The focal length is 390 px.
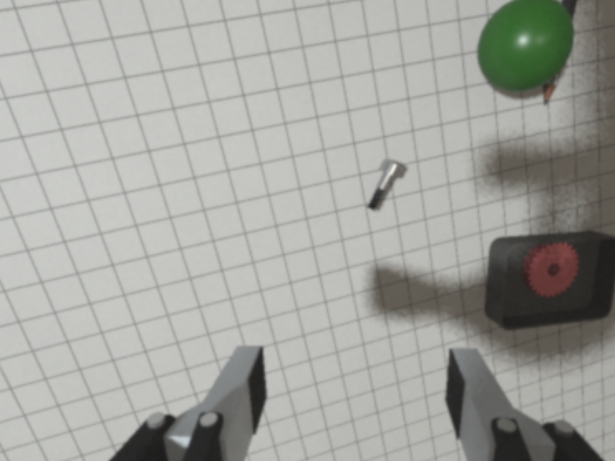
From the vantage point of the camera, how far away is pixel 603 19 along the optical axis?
0.917ft

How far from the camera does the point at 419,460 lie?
34.2 cm

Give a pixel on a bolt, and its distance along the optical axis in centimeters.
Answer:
(385, 181), 27.2 centimeters

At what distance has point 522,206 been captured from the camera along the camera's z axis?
0.303 m

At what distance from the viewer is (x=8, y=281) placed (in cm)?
26.6

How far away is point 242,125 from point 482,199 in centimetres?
18.7

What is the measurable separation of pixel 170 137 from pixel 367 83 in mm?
134

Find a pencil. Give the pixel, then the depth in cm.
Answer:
[571, 6], 26.4 cm

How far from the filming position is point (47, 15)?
23.8 cm

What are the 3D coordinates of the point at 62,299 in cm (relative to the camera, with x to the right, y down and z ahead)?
(-16.0, 4.6, 27.2)

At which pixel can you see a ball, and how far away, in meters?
(525, 43), 0.224 meters

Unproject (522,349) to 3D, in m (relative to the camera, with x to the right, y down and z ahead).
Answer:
(0.191, 0.105, 0.332)

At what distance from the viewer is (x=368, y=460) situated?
0.334 m

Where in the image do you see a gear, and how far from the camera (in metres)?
[558,272], 0.307 metres

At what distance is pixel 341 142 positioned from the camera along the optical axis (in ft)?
0.898

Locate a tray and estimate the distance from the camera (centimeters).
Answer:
(563, 306), 32.5 centimeters

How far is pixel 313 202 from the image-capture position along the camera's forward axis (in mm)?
280
